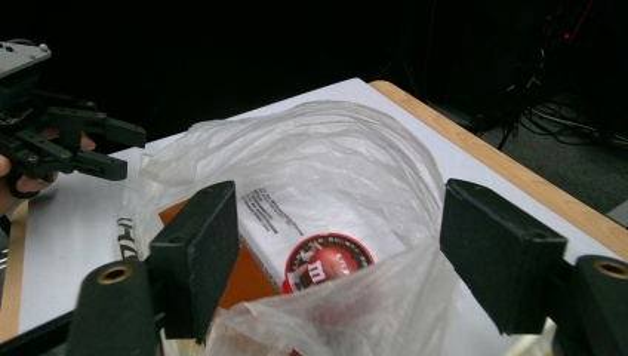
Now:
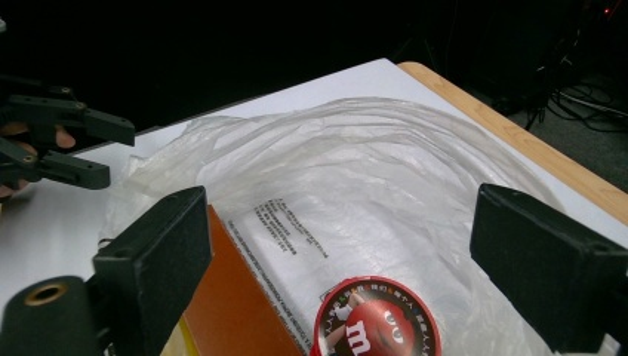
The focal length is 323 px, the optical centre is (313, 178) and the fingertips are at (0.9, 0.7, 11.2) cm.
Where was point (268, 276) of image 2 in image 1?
[254, 250]
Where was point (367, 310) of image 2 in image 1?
[324, 255]
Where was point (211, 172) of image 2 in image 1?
[208, 164]
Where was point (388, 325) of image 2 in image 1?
[339, 263]
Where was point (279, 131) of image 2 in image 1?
[261, 130]
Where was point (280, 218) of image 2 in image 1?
[265, 206]
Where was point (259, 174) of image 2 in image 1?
[246, 165]
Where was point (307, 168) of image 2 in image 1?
[285, 161]
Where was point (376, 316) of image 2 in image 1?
[331, 258]
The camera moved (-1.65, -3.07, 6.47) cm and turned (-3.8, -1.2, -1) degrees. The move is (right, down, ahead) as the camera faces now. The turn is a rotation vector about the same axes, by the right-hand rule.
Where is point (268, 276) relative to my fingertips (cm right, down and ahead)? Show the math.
Match in image 1: (254, 250)
Lens distortion: small
Corrected for the turn = (254, 250) rotated by (3.8, 1.2, 1) degrees = (261, 227)
Shift in y = 227 - 276 = -49 px
Pixels from centre = 227 - 178 = 49 px
Depth = (focal length · move down - pixels from centre · move ahead) / shift = (323 · (-3.07) - 49 · 6.47) / (-49) = (-991.61 - 317.03) / (-49) = -1308.64 / (-49) = 26.7 cm
Right of the camera = (x - centre x) · depth / focal length = (268 - 313) · 26.7 / 323 = -3.7 cm
Down from the camera = (y - centre y) · depth / focal length = (276 - 178) · 26.7 / 323 = 8.1 cm
Offset = (right, down, depth) - fingertips = (-3.7, 8.1, 26.7) - (0.9, 0.7, 11.2) = (-4.6, 7.4, 15.5) cm
Between the fingers? no
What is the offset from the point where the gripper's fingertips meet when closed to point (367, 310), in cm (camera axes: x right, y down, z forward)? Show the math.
Match in image 1: (324, 255)
Lens distortion: small
Corrected for the turn = (324, 255) rotated by (3.8, 1.2, 1) degrees = (329, 233)
Shift in y = 233 - 310 = -77 px
Pixels from centre = 233 - 178 = 55 px
Depth = (focal length · move down - pixels from centre · move ahead) / shift = (323 · (-3.07) - 55 · 6.47) / (-77) = (-991.61 - 355.85) / (-77) = -1347.46 / (-77) = 17.5 cm
Right of the camera = (x - centre x) · depth / focal length = (367 - 313) · 17.5 / 323 = 2.9 cm
Down from the camera = (y - centre y) · depth / focal length = (310 - 178) · 17.5 / 323 = 7.2 cm
Offset = (right, down, depth) - fingertips = (2.9, 7.2, 17.5) - (0.9, 0.7, 11.2) = (2.0, 6.5, 6.3) cm
Between the fingers? no
